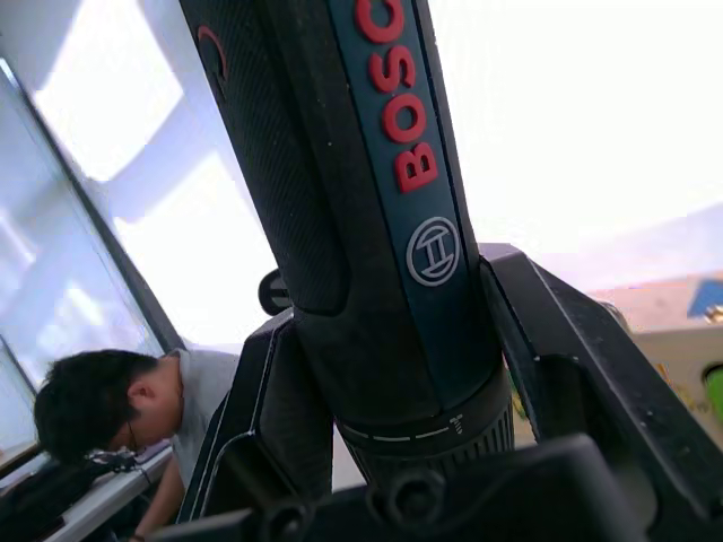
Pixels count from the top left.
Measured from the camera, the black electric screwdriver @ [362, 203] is 0.061 m away.
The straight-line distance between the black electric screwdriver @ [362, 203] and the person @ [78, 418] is 0.998 m.
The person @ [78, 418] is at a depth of 0.838 m.
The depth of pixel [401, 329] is 0.069 m.
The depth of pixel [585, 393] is 0.057 m.
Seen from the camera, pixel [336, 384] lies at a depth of 0.077 m.
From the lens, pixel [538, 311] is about 0.063 m away.
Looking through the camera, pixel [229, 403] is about 0.068 m away.
